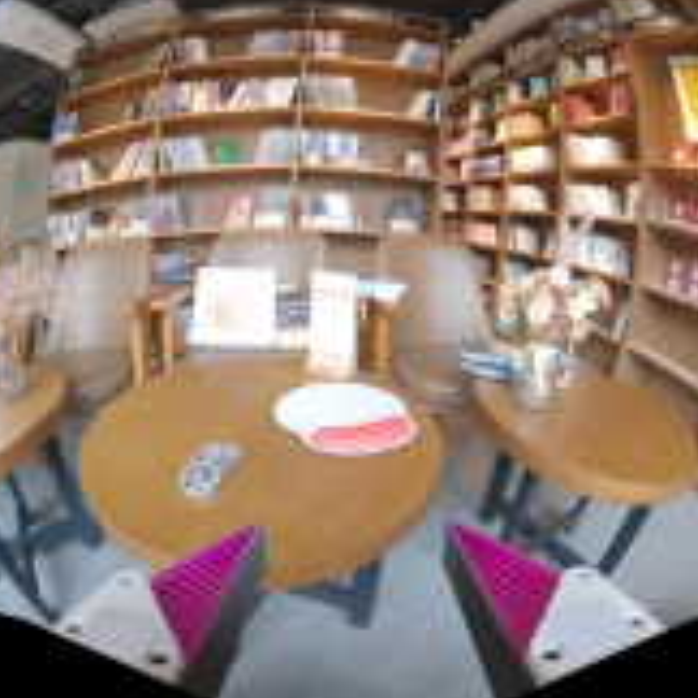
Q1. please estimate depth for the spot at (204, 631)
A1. From the lens, the spot at (204, 631) is about 7.2 centimeters away.

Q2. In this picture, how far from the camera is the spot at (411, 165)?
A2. Relative to the camera, the spot at (411, 165) sits at a depth of 216.8 centimeters.

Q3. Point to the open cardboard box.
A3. This image doesn't seem to have an open cardboard box in it.

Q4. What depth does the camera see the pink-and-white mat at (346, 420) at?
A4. The pink-and-white mat at (346, 420) lies at roughly 63.9 centimeters from the camera.

